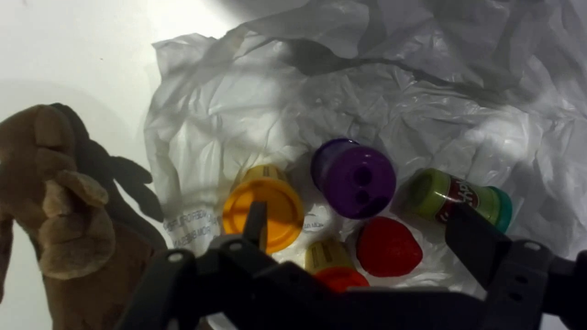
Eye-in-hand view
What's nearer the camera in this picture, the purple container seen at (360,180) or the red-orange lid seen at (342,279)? purple container
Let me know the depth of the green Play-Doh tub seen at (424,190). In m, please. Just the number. 0.242
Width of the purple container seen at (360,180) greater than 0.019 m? yes
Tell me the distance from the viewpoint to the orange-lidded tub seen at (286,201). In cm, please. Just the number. 21.0
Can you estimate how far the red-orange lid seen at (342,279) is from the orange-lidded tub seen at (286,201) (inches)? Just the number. 2.7
